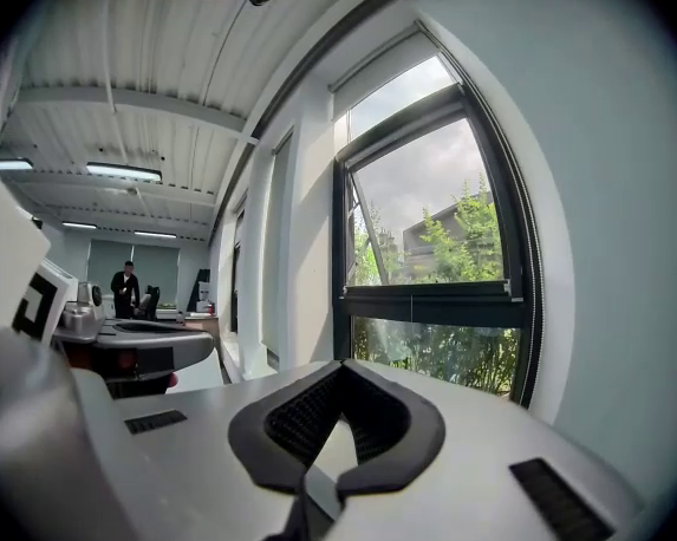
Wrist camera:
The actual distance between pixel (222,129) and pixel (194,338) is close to 218 centimeters.
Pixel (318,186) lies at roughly 84 centimeters from the camera.
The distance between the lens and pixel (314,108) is 86 centimeters.
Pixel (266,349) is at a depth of 145 centimeters.
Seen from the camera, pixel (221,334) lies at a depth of 233 centimeters.
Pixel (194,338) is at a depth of 10 centimeters.
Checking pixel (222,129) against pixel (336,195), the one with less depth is pixel (336,195).
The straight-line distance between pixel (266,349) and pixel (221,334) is 145 centimeters.
